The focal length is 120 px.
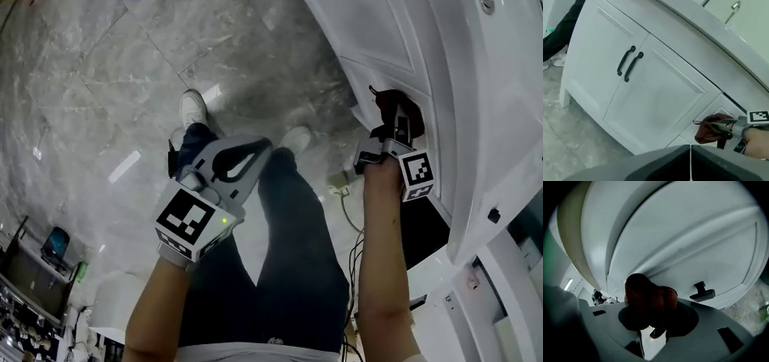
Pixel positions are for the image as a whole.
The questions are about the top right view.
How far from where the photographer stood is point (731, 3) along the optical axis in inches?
26.97

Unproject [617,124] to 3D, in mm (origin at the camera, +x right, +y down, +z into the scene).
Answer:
(-170, 148, 536)

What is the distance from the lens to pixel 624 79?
437 mm

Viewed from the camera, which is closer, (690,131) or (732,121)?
(732,121)

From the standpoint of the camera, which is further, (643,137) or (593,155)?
(593,155)

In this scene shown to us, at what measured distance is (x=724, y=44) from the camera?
25.1cm

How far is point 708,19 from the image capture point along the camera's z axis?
0.821 feet

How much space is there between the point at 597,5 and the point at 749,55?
1.786ft

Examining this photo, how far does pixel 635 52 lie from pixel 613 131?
37.6 centimetres

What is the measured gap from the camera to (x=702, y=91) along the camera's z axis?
35.1 cm

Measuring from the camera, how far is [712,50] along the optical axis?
0.992ft

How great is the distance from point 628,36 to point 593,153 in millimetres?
605

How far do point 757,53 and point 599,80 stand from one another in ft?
1.818

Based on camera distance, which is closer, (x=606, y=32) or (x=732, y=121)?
(x=732, y=121)

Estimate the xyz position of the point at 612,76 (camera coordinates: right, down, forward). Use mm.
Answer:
(-163, -52, 465)

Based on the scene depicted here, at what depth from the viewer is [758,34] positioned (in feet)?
2.143
